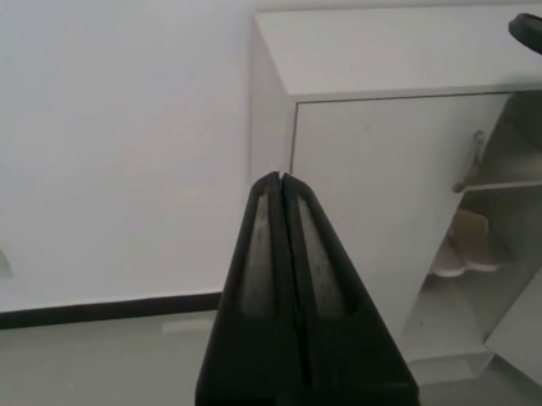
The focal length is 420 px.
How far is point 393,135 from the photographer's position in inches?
19.74

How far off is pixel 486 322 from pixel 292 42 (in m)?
0.774

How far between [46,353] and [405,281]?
86.4 centimetres

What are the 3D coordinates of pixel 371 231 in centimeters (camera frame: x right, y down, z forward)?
(14.3, 4.1, 60.7)

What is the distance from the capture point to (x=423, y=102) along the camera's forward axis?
47.9cm

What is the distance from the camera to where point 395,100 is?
0.470 metres

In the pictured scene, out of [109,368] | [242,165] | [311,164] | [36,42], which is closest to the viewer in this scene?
[311,164]

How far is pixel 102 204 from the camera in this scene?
32.62 inches

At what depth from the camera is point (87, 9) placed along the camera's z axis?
587 millimetres

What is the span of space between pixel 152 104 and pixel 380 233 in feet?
1.398

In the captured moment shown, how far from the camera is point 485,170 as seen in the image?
71.2 centimetres

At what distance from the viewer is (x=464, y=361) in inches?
40.75

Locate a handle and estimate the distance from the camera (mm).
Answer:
(476,161), 536 mm

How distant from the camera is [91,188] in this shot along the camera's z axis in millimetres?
797

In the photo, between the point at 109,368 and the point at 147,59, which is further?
the point at 109,368

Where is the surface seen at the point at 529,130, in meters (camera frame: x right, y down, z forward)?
(0.475, -0.133, 0.792)

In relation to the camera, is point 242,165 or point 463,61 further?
point 242,165

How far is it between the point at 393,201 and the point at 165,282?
25.70 inches
